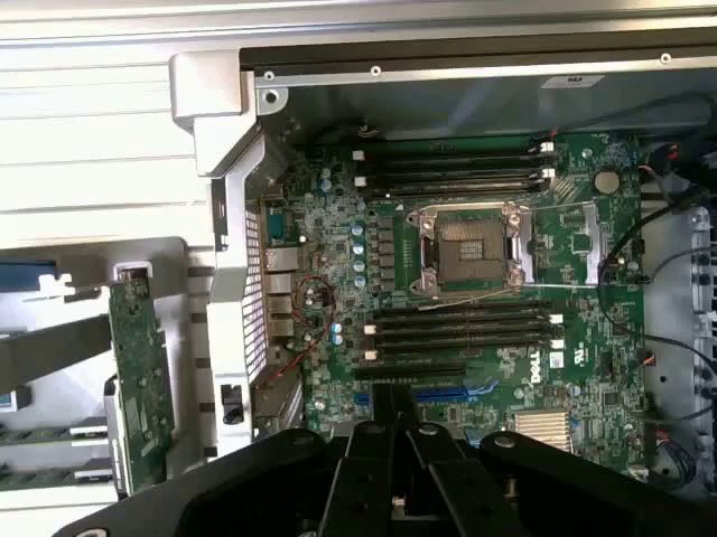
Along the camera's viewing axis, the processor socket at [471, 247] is 358mm out.
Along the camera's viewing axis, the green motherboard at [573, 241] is 359mm out.
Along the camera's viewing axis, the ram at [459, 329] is 360mm out.
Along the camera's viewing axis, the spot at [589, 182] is 357mm out.
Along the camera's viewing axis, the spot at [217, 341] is 211mm out.
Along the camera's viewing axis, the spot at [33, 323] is 370mm out.
